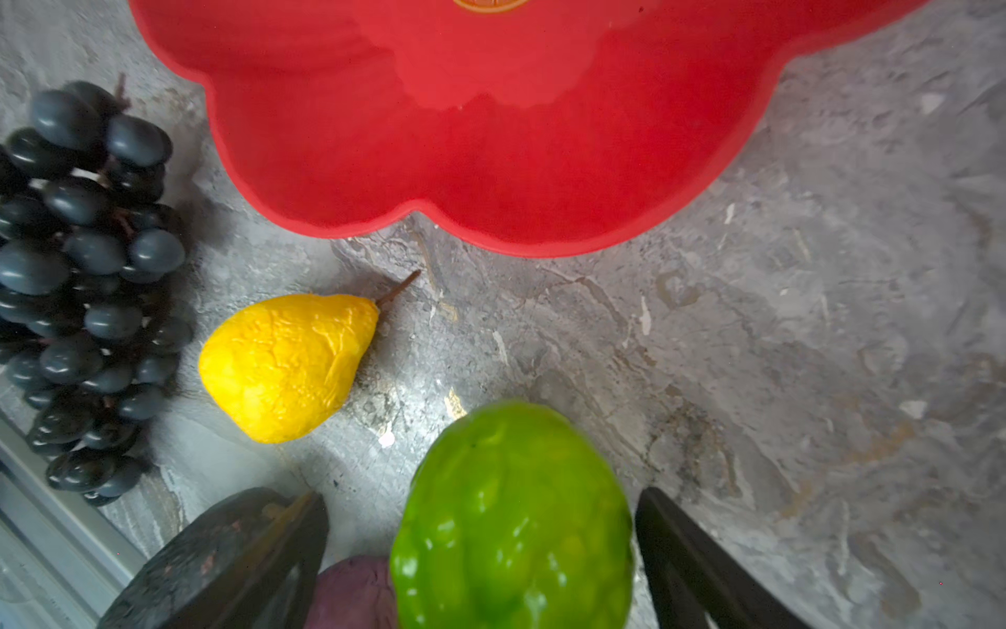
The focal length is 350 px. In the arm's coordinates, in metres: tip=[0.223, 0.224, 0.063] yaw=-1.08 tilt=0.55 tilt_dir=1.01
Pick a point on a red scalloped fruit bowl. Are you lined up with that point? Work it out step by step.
Red scalloped fruit bowl: at (543, 123)
Spot straight below the gripper: (475, 508)
Gap right in the image: about 0.014 m
Gap up in the image: about 0.114 m
Image right, in the arm's axes = (cos(yaw), sin(yaw)) = (cos(-1.08), sin(-1.08)) = (0.471, -0.882)
Image up, in the arm's axes = (-sin(yaw), cos(yaw)) = (0.882, 0.471)
Move = gap right * image right + gap up * image up = 0.014 * (0.471, -0.882) + 0.114 * (0.882, 0.471) = (0.107, 0.041) m
New position = tip + move = (0.223, 0.224) + (0.107, 0.041) = (0.330, 0.265) m
Length of the move = sqrt(0.107^2 + 0.041^2) = 0.115 m
Lined up (within 0.02 m)? 0.115 >= 0.02, so no
